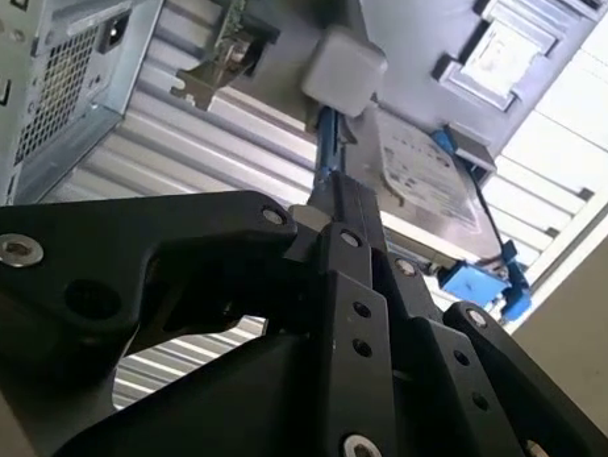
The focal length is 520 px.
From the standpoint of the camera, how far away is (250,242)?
0.101 meters

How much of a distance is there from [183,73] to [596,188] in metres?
0.323

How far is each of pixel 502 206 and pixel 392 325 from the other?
1.077ft

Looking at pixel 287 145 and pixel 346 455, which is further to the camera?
pixel 287 145

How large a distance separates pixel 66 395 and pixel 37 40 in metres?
0.154

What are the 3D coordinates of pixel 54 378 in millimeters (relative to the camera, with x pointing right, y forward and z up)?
(-32, 69, -20)

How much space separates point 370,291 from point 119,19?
0.891 ft

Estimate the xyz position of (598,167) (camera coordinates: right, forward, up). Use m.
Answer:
(0.222, 0.379, 0.046)

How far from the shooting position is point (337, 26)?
8.03 inches

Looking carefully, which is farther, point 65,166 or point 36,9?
point 65,166

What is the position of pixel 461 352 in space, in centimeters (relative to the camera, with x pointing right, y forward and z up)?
(2.8, 9.3, -2.2)

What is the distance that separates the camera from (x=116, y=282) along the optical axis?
0.075 metres

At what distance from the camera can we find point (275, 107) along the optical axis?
360 millimetres

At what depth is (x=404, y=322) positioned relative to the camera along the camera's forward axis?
0.103 meters

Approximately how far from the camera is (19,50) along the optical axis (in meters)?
0.183

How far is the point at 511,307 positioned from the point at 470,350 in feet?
0.548

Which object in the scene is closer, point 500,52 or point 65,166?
point 65,166

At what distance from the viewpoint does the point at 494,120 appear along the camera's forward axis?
13.95 inches

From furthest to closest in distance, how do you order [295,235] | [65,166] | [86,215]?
[65,166], [295,235], [86,215]

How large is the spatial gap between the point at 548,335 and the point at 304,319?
1.641m

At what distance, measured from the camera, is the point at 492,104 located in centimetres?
34.1

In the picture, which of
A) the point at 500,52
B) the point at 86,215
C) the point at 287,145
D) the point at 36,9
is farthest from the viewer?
the point at 287,145

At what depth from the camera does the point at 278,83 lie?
350 millimetres
